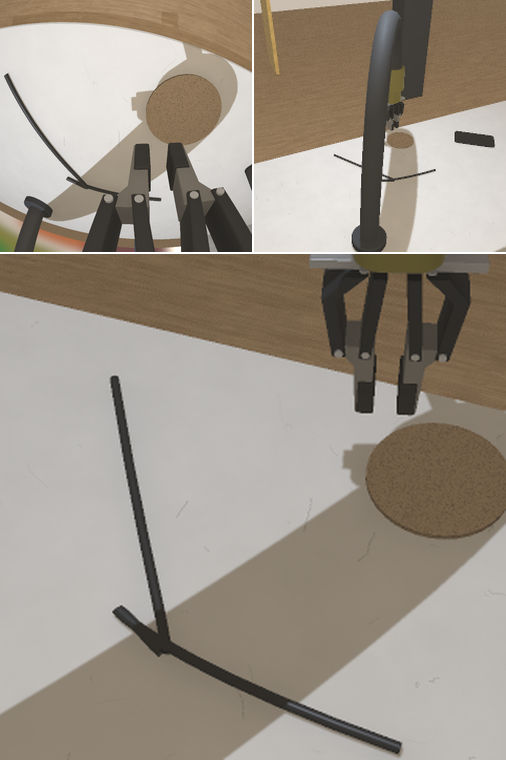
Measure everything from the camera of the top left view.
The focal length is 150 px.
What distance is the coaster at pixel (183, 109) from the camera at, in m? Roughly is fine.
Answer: 0.16 m, roughly.
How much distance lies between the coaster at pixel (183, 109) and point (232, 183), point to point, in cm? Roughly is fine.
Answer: I'd say 23 cm.
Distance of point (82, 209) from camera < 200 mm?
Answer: No
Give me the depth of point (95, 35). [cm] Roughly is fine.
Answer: Maybe 13 cm.
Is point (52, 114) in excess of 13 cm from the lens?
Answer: Yes
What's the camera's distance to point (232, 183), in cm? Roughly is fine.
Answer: Roughly 25 cm from the viewpoint.
